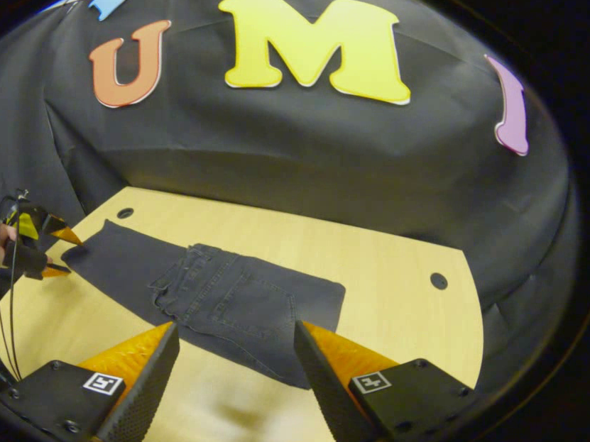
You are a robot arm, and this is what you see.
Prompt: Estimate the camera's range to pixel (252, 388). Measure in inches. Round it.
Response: around 9 inches

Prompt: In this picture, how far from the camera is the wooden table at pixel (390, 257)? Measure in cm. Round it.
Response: around 51 centimetres

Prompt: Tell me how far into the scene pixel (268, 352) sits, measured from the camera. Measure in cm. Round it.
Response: around 28 centimetres

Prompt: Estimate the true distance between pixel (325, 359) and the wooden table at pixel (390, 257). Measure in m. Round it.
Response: around 0.46 metres

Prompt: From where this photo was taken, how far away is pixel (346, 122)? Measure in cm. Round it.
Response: around 39 centimetres

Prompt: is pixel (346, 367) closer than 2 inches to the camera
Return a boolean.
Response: false

